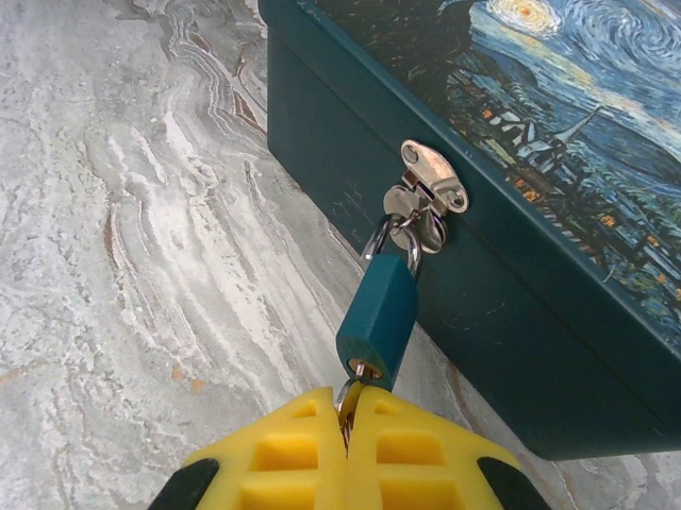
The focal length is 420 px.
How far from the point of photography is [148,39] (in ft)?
0.663

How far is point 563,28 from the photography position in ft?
0.401

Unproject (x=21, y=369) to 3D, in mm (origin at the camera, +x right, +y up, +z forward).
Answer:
(-96, -34, 124)

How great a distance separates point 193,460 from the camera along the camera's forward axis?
64 mm

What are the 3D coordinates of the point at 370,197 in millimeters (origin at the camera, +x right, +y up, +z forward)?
(9, 19, 133)

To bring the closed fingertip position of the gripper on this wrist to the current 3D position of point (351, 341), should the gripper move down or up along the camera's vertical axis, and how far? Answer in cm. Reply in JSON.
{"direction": "up", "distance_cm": 1.7}

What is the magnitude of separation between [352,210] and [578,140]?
7.3 cm

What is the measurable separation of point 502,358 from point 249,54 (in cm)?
18.4

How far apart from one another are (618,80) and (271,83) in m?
0.108

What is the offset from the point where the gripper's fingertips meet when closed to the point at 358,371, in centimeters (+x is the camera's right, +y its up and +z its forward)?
(0.3, 0.9, 0.0)

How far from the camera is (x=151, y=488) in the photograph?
0.376 feet

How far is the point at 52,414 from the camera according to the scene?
0.119 m

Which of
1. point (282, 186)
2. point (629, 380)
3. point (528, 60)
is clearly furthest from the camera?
point (282, 186)

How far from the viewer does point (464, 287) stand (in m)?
0.117

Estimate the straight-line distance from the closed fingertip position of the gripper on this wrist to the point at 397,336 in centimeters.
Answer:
2.1

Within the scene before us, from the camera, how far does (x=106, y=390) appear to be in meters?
0.125

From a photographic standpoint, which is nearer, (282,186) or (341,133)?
(341,133)

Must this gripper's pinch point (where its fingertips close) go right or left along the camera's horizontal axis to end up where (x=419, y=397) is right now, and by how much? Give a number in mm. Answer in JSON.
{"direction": "right", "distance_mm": 25}

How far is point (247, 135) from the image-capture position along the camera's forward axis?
0.182 m

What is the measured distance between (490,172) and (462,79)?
3.0 centimetres

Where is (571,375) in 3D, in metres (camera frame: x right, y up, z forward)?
(0.056, -0.029, 0.100)

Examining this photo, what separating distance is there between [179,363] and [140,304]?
25mm

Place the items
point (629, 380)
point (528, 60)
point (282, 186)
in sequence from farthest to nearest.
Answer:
point (282, 186) > point (528, 60) > point (629, 380)

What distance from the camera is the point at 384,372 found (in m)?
0.092

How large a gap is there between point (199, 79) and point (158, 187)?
65 millimetres
